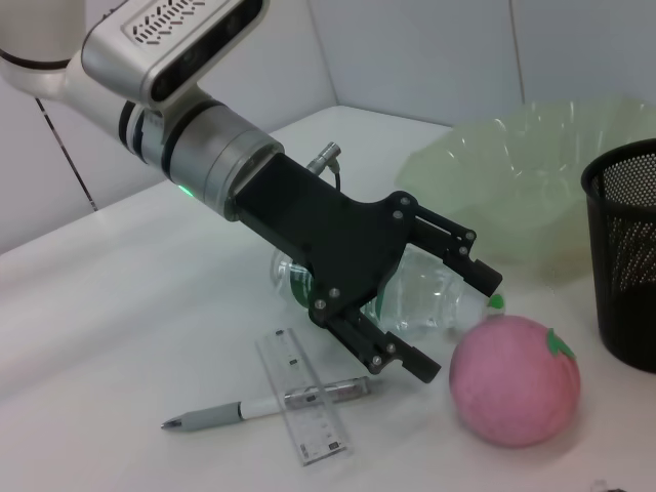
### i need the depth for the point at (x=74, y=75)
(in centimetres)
approximately 36.9 cm

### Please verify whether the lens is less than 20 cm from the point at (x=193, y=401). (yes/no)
no

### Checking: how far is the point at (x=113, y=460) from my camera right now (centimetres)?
approximately 40.1 cm

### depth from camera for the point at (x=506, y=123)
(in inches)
approximately 23.1 in

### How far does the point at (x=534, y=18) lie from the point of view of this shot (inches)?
approximately 22.1 in

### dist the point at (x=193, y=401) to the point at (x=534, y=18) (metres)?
approximately 0.436 m

